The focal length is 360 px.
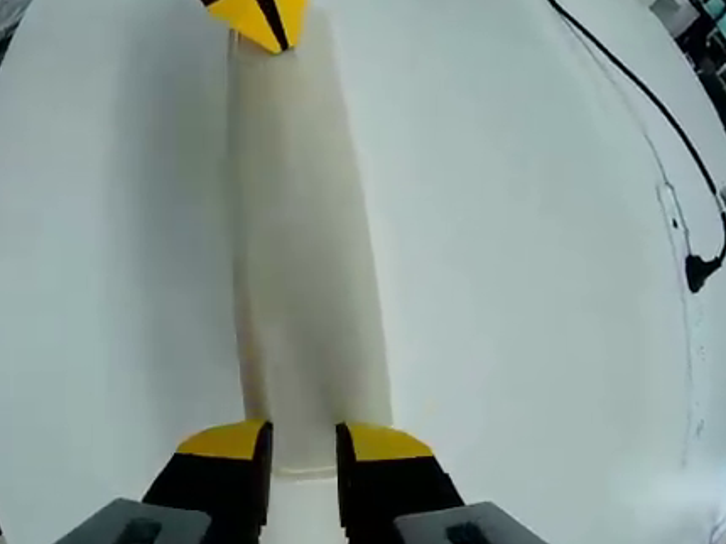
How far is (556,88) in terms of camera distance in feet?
0.785

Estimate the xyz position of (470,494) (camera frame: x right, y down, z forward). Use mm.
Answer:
(63, 120, 161)

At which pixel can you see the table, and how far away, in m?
[532,281], 0.192 m

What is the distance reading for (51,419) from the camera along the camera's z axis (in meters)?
0.119

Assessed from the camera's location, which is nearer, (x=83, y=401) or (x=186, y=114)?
(x=83, y=401)

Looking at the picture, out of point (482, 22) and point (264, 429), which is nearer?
point (264, 429)

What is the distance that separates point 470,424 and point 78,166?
258 millimetres

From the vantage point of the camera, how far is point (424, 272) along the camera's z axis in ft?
0.583

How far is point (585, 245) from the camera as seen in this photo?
20.9 centimetres

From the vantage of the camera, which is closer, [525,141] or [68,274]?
[68,274]

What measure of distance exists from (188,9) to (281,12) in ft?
0.404

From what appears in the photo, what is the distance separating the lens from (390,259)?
0.575 feet

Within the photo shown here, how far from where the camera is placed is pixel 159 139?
0.527 feet

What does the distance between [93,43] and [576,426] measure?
42.3 cm

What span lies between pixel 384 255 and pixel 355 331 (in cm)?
5.2

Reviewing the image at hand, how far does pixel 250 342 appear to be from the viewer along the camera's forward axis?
12.9 centimetres

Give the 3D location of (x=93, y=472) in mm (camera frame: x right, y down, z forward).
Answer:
(-131, 105, 120)

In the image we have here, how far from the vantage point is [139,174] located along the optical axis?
0.155 metres
